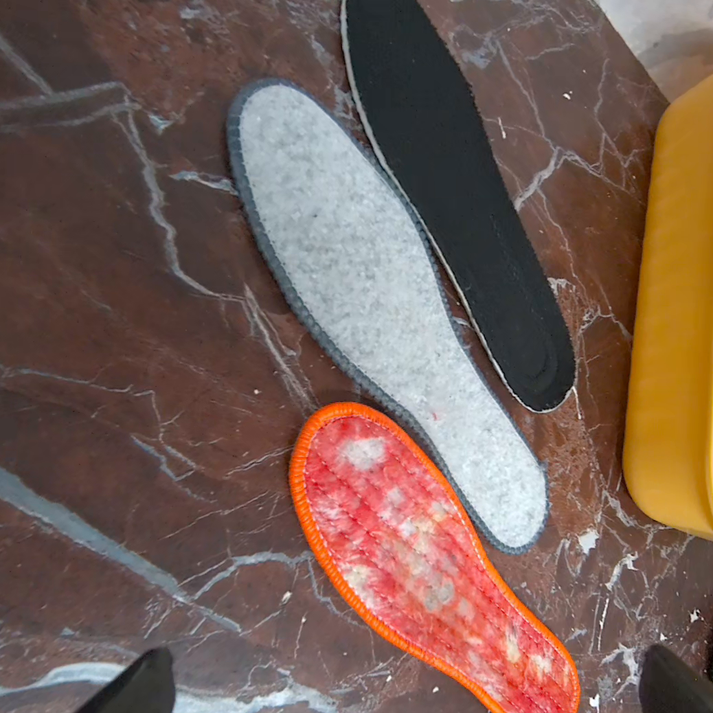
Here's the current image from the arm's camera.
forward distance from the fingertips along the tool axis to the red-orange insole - 11.2 cm
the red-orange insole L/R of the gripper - right
